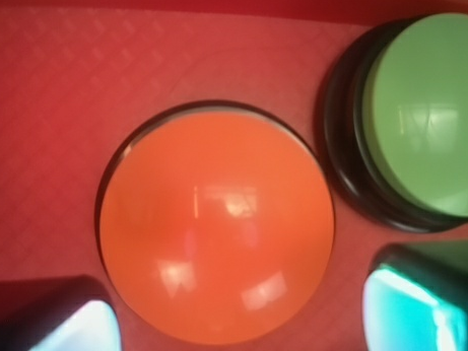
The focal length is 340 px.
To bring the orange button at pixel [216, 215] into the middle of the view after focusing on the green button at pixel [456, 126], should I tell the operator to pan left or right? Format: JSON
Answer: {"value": "left"}
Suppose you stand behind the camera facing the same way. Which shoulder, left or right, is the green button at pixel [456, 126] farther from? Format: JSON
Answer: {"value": "left"}
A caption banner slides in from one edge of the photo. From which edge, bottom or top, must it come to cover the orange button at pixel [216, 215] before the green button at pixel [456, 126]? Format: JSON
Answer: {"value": "bottom"}
